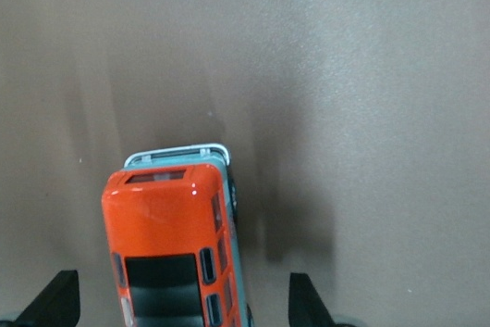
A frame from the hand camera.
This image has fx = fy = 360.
1. For a straight-on approach to the bus seen at (177,243), what lateral and vertical repositioning does the gripper need first in mm? No need to be exact.
left: 2 and up: 32
2. Looking at this photo, what's the depth of the bus seen at (177,243) in mm? No need to be exact. Digits only.
126
